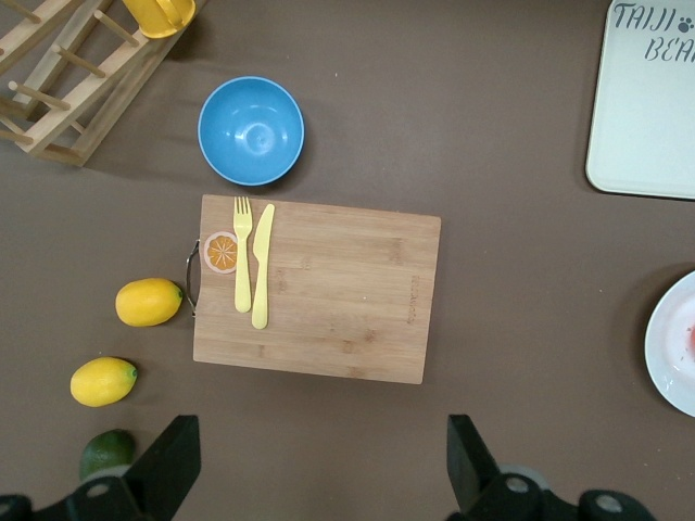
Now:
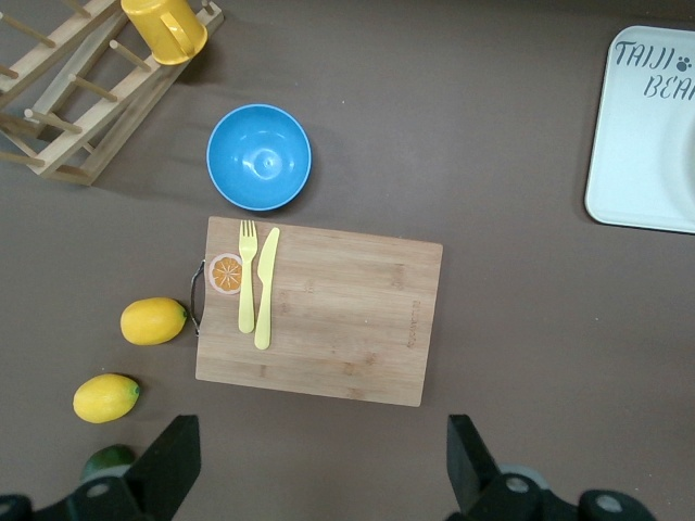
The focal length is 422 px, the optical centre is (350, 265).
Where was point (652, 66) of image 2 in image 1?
[652, 28]
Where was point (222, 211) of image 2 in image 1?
[215, 188]
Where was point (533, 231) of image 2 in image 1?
[533, 202]
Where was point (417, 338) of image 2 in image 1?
[417, 313]
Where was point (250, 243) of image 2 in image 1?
[244, 220]
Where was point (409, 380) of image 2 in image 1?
[410, 357]
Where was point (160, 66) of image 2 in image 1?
[148, 41]
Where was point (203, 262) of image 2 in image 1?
[198, 241]
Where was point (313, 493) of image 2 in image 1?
[315, 475]
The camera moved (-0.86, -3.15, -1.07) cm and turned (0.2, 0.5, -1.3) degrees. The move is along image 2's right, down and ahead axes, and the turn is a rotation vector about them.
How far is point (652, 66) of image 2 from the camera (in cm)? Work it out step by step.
Match in image 1: (652, 28)
Lens distortion: small
Without the rotation = (652, 28) rotated by (-0.2, -0.5, 1.3) degrees = (651, 38)
Parallax in y = 38 - 66 = -28 px
Pixels from centre = 38 - 265 = -227 px
Depth = (focal length * move down - pixels from centre * move ahead) / parallax = (422 * (-3.15) - (-227) * (-1.07)) / (-28) = (-1329.3 - 242.89) / (-28) = -1572.19 / (-28) = 56.1 cm
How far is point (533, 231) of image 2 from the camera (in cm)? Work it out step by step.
Match in image 1: (533, 202)
Lens distortion: small
Without the rotation = (533, 202) rotated by (-0.2, -0.5, 1.3) degrees = (530, 208)
Parallax in y = 208 - 231 = -23 px
Pixels from centre = 208 - 265 = -57 px
Depth = (focal length * move down - pixels from centre * move ahead) / parallax = (422 * (-3.15) - (-57) * (-1.07)) / (-23) = (-1329.3 - 60.99) / (-23) = -1390.29 / (-23) = 60.4 cm
